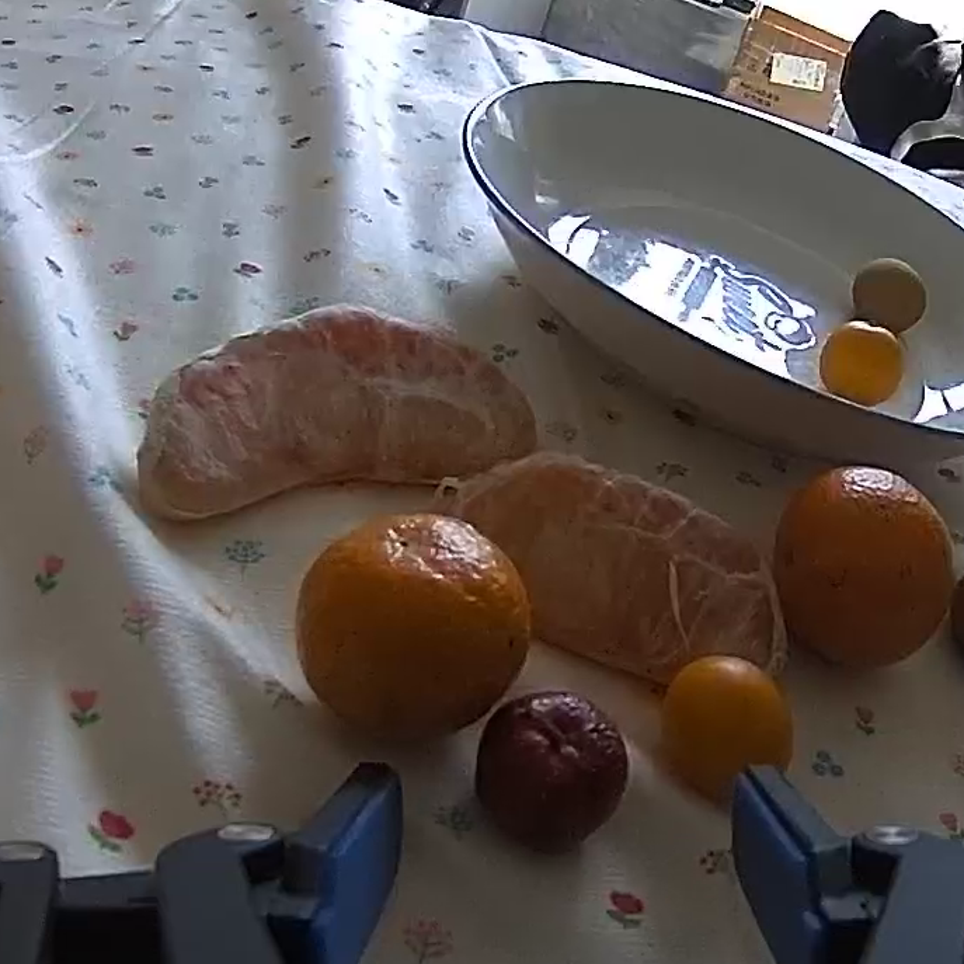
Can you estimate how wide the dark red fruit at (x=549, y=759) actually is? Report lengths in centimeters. About 2.5 cm.
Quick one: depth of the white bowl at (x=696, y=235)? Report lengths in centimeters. The depth is 35.7 cm.
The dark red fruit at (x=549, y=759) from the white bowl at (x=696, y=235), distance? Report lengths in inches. ~9.6 in
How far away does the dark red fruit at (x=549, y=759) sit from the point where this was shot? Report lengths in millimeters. The depth is 166 mm.
